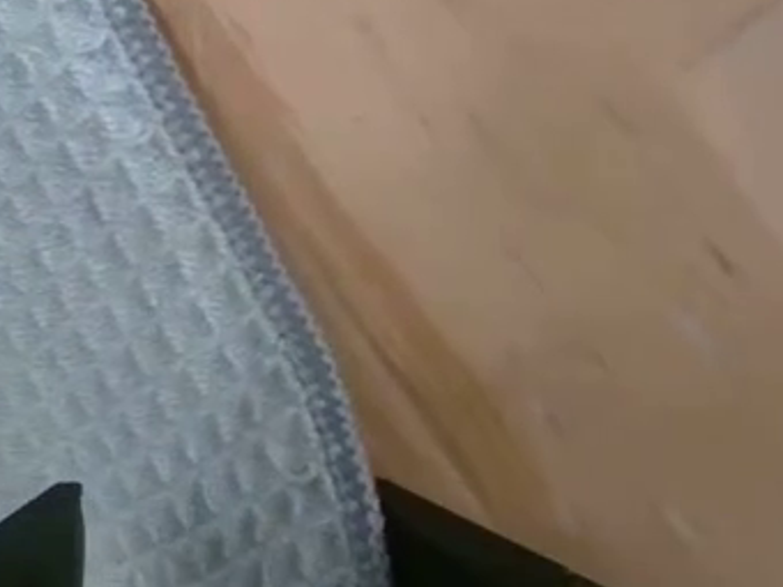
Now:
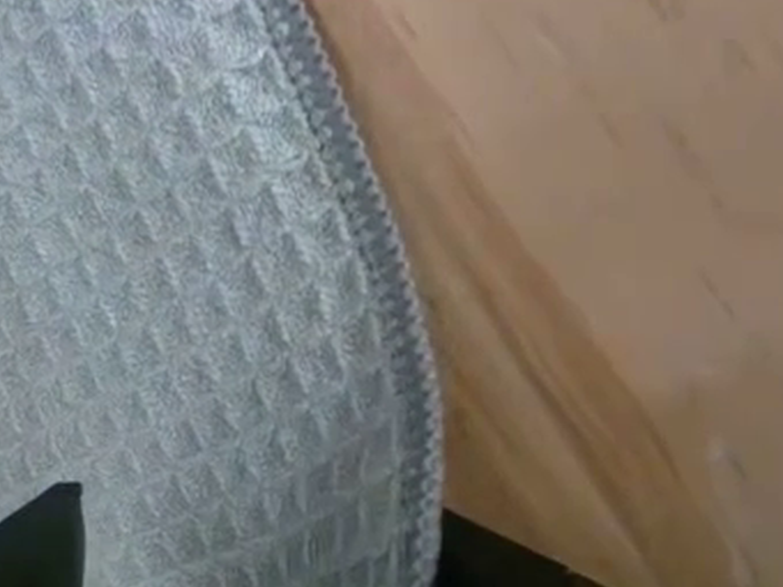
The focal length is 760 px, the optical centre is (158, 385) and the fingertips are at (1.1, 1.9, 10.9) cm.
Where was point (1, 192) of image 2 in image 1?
out of view
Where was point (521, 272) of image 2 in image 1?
[358, 254]
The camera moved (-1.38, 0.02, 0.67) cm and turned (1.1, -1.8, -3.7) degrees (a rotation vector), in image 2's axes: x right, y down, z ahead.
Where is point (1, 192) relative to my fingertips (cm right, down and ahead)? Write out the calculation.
Match in image 1: out of view, so can't triangulate
Depth ≈ 12.2 cm
Right of the camera = (x - centre x) · depth / focal length = (1 - 158) · 12.2 / 760 = -2.5 cm
Down from the camera = (y - centre y) · depth / focal length = (192 - 385) · 12.2 / 760 = -3.1 cm
From the fingertips = (right, down, depth) - fingertips = (-2.5, -3.1, 12.2) - (1.1, 1.9, 10.9) = (-3.6, -5.0, 1.3) cm
Would closing now pinch that exact spot? no
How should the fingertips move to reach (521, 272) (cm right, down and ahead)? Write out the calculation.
Match in image 1: (358, 254)
Lens distortion: small
Without the rotation = (358, 254) rotated by (-1.1, 1.8, 3.7) degrees = (391, 282)
Parallax in x = 391 - 521 = -130 px
Pixels from centre = 391 - 158 = 233 px
Depth = (focal length · move right - pixels from centre · move ahead) / parallax = (760 · (-1.38) - 233 · 0.67) / (-130) = (-1048.8 - 156.11) / (-130) = -1204.91 / (-130) = 9.3 cm
Right of the camera = (x - centre x) · depth / focal length = (521 - 158) · 9.3 / 760 = 4.4 cm
Down from the camera = (y - centre y) · depth / focal length = (272 - 385) · 9.3 / 760 = -1.4 cm
From the fingertips = (right, down, depth) - fingertips = (4.4, -1.4, 9.3) - (1.1, 1.9, 10.9) = (3.3, -3.3, -1.6) cm
Would closing now pinch that exact spot? no
